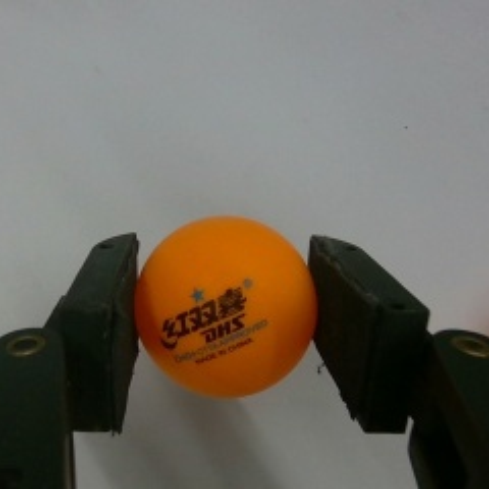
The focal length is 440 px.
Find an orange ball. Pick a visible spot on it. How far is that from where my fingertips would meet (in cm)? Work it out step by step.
Where the fingertips would meet: at (221, 269), depth ≈ 11.2 cm
Orange ball: at (225, 300), depth ≈ 7.1 cm
Forward = object depth - fingertip depth = 7.1 - 11.2 = -4.1 cm
Right of the fingertips ≈ -0.3 cm
Down from the fingertips ≈ 0.2 cm
Total distance = √(forward² + right² + down²) = √((-4.1)² + (-0.3)² + 0.2²) = 4.1 cm
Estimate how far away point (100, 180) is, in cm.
16.6
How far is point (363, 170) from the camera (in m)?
0.182
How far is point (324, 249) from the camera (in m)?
0.088
